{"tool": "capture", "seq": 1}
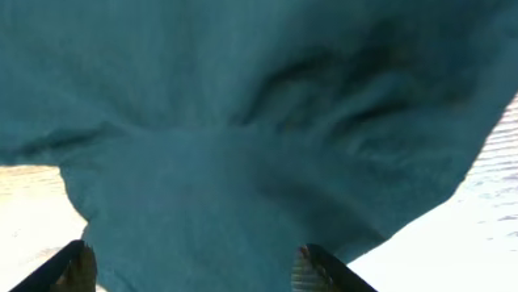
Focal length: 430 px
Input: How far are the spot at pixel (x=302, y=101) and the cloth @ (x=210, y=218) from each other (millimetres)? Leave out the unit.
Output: 81
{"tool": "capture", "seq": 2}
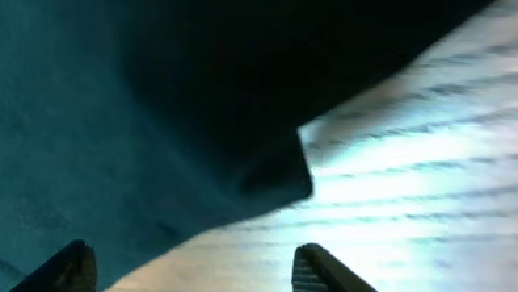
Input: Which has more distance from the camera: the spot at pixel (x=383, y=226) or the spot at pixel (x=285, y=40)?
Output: spot at pixel (x=383, y=226)
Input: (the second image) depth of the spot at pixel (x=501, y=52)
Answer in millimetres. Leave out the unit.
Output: 90
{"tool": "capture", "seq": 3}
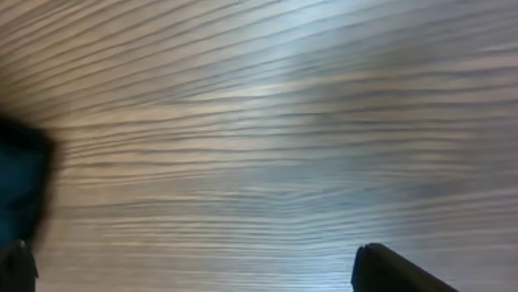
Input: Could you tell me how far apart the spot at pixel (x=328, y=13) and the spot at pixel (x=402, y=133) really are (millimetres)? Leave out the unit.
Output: 84
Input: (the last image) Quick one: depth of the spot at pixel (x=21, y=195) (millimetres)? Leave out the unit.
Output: 298
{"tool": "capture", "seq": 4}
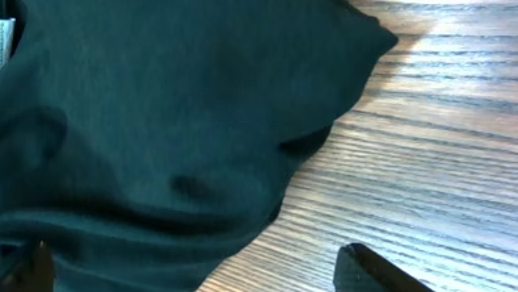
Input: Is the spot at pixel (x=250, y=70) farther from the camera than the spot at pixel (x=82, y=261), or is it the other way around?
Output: spot at pixel (x=82, y=261)
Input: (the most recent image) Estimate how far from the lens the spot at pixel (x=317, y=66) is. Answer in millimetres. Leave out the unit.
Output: 124
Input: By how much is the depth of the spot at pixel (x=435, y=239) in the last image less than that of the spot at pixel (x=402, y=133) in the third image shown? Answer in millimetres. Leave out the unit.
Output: 99
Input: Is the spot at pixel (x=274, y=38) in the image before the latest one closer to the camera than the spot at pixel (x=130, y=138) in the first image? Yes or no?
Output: no
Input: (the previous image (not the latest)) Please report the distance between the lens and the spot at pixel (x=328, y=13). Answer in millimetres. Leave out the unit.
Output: 259
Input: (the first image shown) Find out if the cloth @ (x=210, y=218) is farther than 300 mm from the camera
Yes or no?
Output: no
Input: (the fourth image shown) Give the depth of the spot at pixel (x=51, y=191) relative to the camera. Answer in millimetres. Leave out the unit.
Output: 162
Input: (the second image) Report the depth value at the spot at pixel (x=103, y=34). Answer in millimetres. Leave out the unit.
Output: 83
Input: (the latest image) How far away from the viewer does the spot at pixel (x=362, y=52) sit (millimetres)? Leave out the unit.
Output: 125
